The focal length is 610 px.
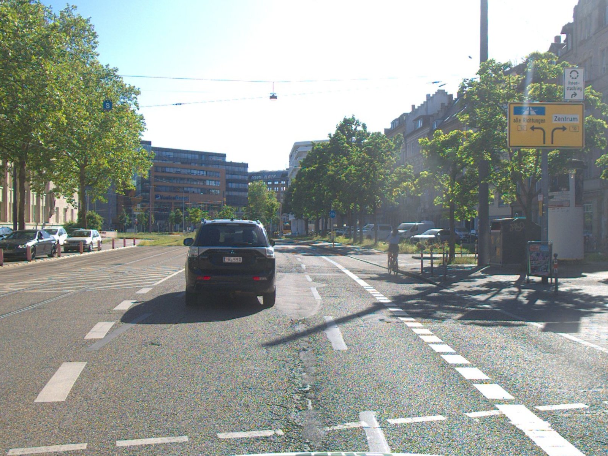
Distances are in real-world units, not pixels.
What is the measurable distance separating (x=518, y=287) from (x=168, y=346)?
1139 centimetres

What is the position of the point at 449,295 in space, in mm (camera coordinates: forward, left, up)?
(15352, -3658, -1606)

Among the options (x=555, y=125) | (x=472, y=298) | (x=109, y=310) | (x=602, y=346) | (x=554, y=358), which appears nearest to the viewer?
(x=554, y=358)

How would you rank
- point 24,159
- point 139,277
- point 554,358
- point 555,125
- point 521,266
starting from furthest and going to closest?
point 24,159 → point 521,266 → point 139,277 → point 555,125 → point 554,358

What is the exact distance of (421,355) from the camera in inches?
294

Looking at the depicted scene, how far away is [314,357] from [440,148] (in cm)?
2080

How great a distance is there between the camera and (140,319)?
1034 cm

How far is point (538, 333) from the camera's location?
30.1ft

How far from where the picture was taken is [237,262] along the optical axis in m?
11.2

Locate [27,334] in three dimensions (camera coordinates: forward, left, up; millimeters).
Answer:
(8895, 3979, -1462)

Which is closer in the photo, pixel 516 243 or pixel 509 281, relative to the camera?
pixel 509 281

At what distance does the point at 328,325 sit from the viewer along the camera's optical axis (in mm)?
9795

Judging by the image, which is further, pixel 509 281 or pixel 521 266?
pixel 521 266

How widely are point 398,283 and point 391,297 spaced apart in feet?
14.2

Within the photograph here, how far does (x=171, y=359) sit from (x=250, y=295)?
4.22 m

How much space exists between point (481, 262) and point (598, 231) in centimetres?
2682

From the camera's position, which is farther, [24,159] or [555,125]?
[24,159]

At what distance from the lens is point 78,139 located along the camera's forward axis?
47525 millimetres

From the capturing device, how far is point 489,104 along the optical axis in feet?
67.5

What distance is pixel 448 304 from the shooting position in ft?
42.9

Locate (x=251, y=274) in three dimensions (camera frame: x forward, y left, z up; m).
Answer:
(11.09, 0.94, -0.81)

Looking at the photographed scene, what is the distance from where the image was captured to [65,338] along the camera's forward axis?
8624 mm

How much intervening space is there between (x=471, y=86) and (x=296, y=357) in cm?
1603
